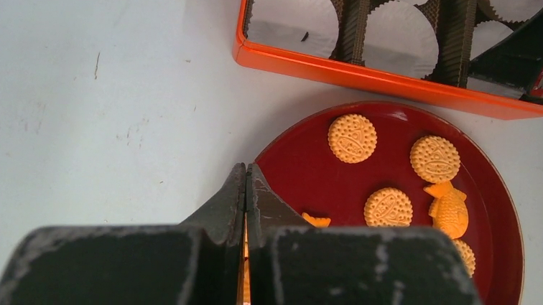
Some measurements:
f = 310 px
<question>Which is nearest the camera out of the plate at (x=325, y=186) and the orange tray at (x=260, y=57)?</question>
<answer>the orange tray</answer>
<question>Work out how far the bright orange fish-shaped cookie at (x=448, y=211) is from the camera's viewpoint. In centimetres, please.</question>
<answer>30.1 centimetres</answer>
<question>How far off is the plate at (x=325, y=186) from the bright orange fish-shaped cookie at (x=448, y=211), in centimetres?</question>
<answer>12.4 centimetres</answer>
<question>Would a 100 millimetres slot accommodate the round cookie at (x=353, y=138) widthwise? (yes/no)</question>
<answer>yes</answer>
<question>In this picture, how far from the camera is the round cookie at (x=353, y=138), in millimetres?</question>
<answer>298 millimetres</answer>
